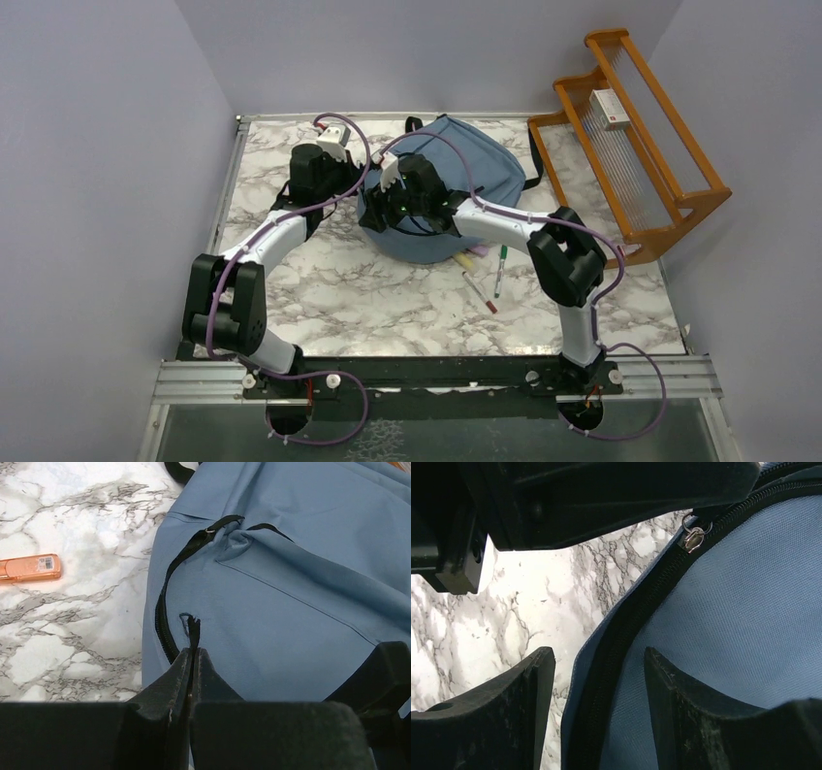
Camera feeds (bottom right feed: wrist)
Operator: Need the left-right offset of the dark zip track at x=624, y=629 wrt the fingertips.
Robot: 1.4 centimetres right
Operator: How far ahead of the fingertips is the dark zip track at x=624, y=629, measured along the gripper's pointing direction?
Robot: 1.0 centimetres
